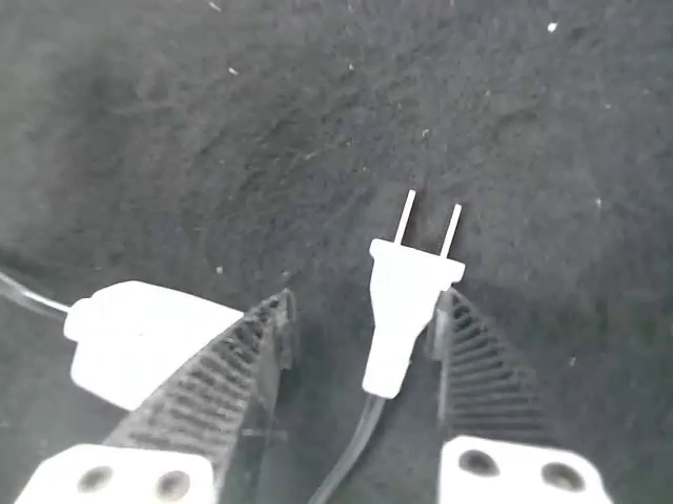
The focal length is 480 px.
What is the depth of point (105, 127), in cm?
13.7
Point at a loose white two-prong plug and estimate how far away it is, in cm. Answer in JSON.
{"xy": [405, 305], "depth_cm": 12.6}
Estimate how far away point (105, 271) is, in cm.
14.1
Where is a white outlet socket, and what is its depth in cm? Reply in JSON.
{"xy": [142, 340], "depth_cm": 12.6}
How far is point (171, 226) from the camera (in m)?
0.137
